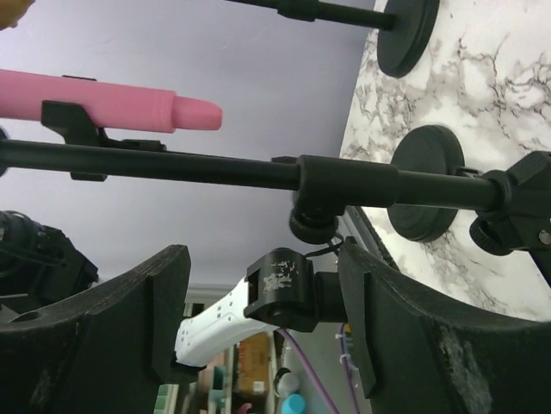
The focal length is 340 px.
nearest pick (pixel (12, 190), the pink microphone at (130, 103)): The pink microphone at (130, 103)
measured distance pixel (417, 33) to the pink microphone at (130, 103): 28.0 centimeters
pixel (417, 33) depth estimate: 33.4 centimeters
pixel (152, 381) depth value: 10.1 centimeters
